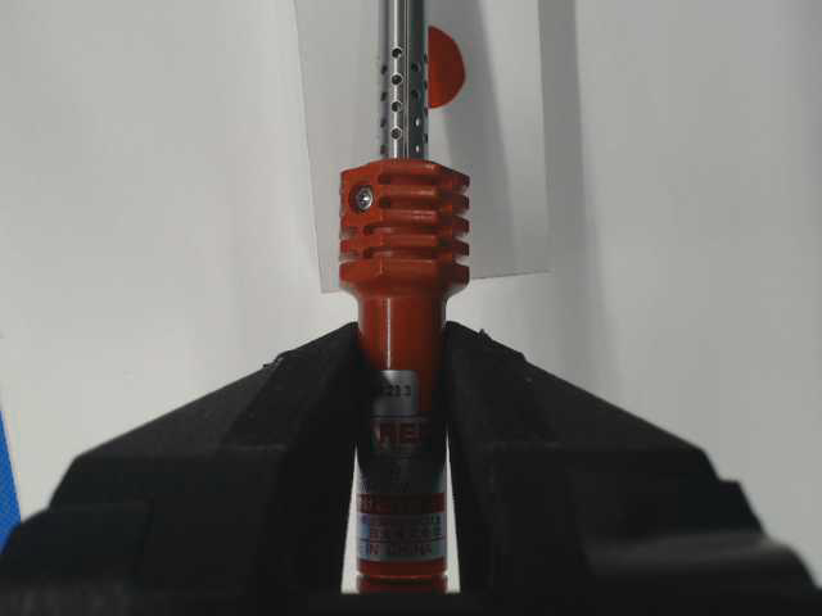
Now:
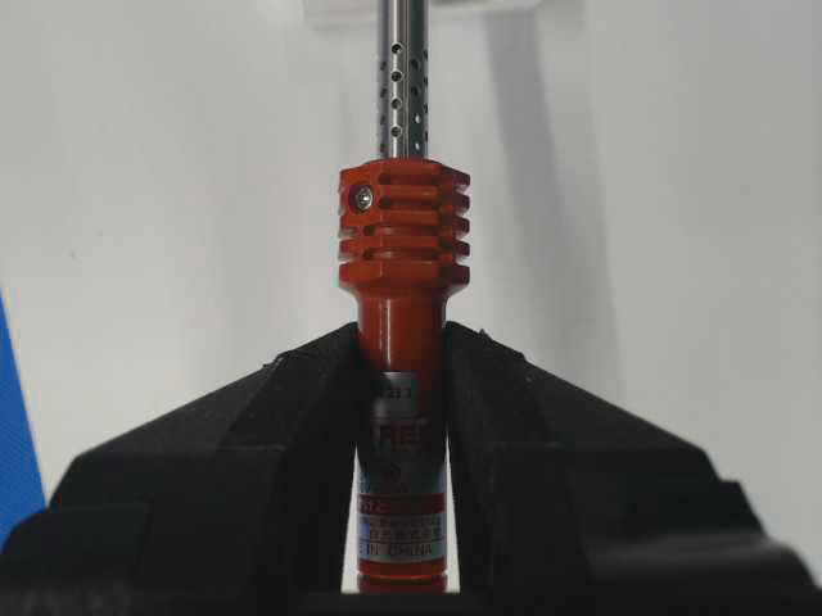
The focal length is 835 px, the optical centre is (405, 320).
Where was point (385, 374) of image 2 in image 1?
moved
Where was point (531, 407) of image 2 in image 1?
on the gripper
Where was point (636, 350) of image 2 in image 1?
hidden
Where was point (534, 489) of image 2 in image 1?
on the gripper
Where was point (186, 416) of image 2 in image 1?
on the gripper
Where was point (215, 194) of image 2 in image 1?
hidden
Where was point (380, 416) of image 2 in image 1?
moved
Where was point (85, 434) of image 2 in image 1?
out of view
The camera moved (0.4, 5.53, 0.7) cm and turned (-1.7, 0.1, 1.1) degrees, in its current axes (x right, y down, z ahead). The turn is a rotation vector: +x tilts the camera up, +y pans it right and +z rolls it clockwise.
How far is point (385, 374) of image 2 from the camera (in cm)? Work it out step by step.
In image 1: it moved, so can't triangulate
Depth ≈ 14.8 cm
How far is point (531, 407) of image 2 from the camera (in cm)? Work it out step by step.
In image 1: it moves with the camera, so can't triangulate
Depth ≈ 10.0 cm
